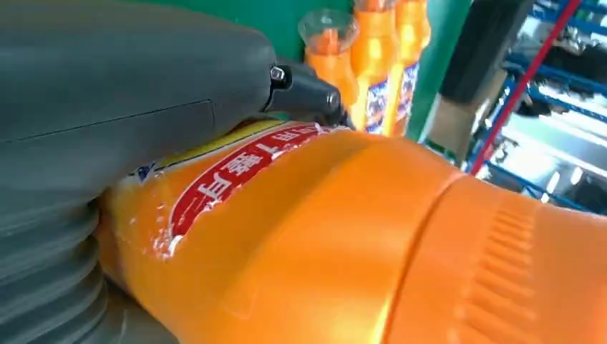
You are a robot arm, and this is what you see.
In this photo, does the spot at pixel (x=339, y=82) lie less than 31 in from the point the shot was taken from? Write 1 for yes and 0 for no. 1
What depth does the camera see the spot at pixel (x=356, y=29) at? 318 mm
